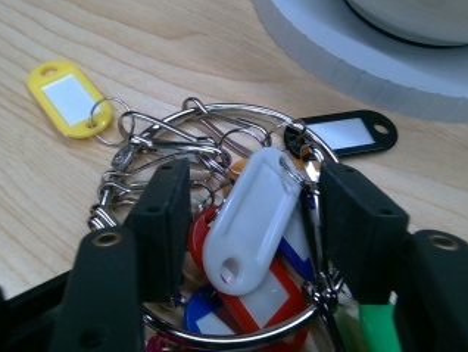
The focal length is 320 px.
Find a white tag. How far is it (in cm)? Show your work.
Pixel: (250, 223)
Edge pixels: (222, 290), (280, 151)
Span in the image = √((280 - 222)² + (290 - 151)²) = 151 px
Actual span ≈ 4.3 cm
Distance = focal length × actual span / span in the image = 320 × 4.3 / 151 = 9.1 cm
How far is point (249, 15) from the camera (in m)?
0.164
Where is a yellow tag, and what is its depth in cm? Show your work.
Pixel: (64, 92)
Edge pixels: (48, 114), (90, 83)
Span in the image = √((90 - 48)² + (114 - 83)²) = 52 px
Actual span ≈ 2.1 cm
Distance = focal length × actual span / span in the image = 320 × 2.1 / 52 = 12.9 cm
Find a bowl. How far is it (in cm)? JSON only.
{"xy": [445, 22], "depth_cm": 11.1}
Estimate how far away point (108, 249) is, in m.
0.060
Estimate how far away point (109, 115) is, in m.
0.127
